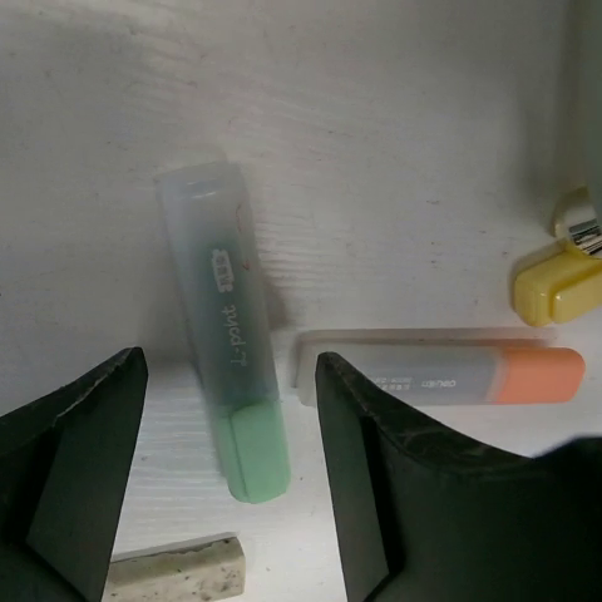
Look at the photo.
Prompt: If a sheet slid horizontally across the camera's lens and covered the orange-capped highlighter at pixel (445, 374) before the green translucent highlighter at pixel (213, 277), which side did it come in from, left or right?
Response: Right.

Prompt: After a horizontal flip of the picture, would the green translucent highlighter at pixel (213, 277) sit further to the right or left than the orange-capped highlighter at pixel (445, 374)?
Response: Right.

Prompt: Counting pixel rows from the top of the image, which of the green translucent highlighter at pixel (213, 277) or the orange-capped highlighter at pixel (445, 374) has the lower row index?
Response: The green translucent highlighter.

